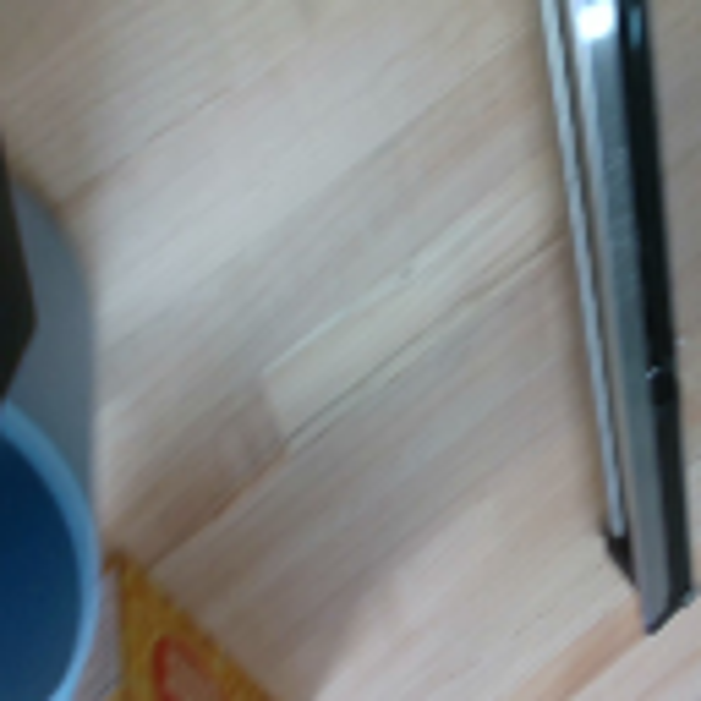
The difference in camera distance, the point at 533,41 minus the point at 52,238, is 3.5 cm.
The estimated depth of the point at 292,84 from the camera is 22.8 cm.
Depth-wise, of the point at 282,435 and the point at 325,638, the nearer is the point at 282,435.
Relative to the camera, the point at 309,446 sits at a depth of 27.9 cm.
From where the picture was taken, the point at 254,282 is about 24.7 cm away.
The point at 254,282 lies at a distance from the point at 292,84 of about 5.4 cm.
